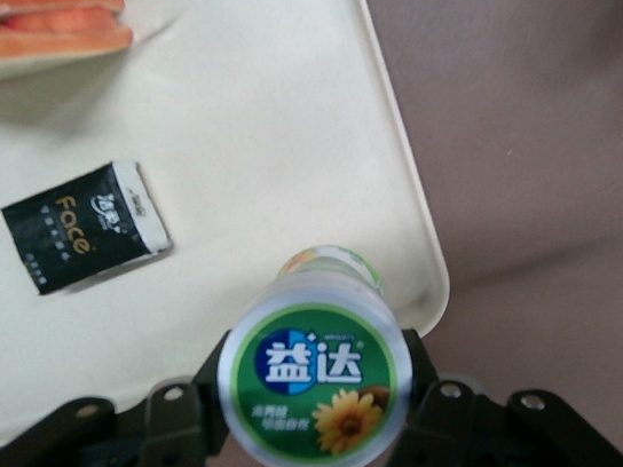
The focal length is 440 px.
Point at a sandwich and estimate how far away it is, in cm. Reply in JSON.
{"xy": [54, 5], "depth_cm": 20.6}
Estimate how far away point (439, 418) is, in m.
0.094
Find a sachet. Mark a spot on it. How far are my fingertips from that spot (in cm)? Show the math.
Where the fingertips would meet: pixel (325, 345), depth ≈ 15.5 cm
Sachet: pixel (85, 227), depth ≈ 23.4 cm
Ahead = object depth − fingertip depth = 23.4 − 15.5 = 7.9 cm
Right of the fingertips ≈ -13.4 cm
Down from the fingertips ≈ -3.6 cm
Straight-line distance = √(ahead² + right² + down²) = √(7.9² + (-13.4)² + (-3.6)²) = 16.0 cm
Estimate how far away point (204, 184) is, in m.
0.256
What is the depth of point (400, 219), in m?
0.246
